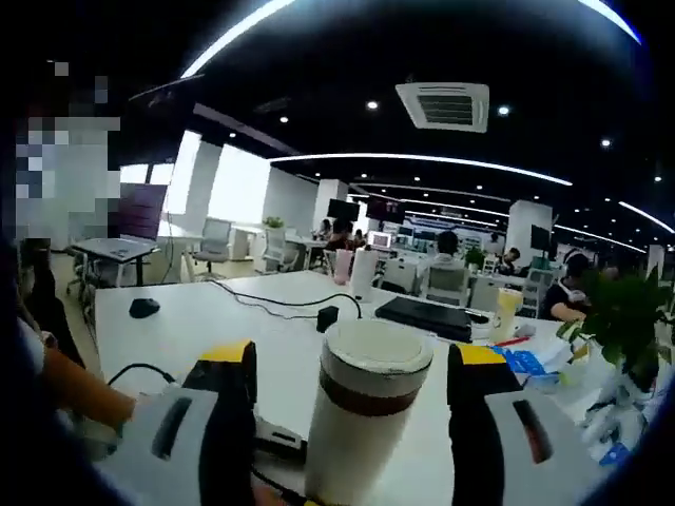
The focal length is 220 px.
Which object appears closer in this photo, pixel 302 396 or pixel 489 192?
pixel 302 396

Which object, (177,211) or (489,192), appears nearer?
(177,211)

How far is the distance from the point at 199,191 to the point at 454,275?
474.1cm

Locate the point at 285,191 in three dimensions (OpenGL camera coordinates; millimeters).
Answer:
(-1783, 1529, -5927)

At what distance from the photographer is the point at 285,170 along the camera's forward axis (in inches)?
236.81

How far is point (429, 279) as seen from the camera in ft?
7.021

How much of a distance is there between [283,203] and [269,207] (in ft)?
1.486

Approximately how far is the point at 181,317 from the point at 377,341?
0.571 m

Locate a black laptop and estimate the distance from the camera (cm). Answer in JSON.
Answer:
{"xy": [432, 314], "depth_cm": 74.4}

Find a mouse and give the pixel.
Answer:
[143,307]

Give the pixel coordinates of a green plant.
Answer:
[622, 316]

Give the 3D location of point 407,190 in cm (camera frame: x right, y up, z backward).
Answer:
(156.0, 148.9, -568.7)

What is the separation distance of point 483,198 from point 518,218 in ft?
4.007

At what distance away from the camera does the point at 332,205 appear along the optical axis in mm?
4103

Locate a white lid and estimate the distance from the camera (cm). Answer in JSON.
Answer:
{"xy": [378, 353], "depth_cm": 9.6}

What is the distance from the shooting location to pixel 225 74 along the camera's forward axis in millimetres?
2062

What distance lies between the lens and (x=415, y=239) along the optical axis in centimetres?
536.9

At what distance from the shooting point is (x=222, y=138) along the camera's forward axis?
3.989m

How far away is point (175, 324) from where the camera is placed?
1.290 feet

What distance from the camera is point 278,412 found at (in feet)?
0.833

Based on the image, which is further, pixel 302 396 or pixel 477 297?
pixel 477 297
